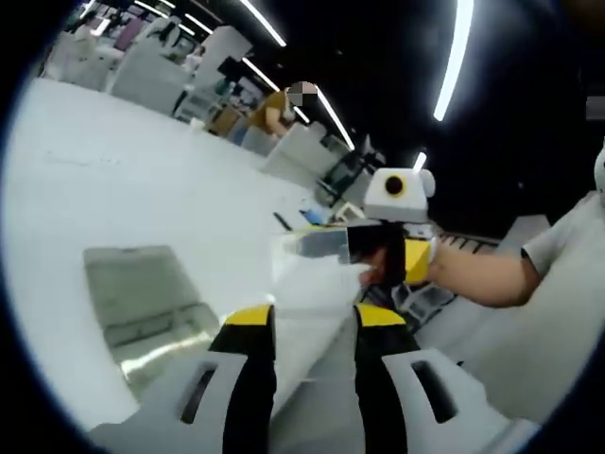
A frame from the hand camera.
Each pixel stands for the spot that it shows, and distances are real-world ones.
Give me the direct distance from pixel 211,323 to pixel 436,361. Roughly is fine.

27 centimetres.

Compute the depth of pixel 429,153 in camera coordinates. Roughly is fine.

381 centimetres.

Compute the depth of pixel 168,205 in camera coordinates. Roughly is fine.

38 centimetres.

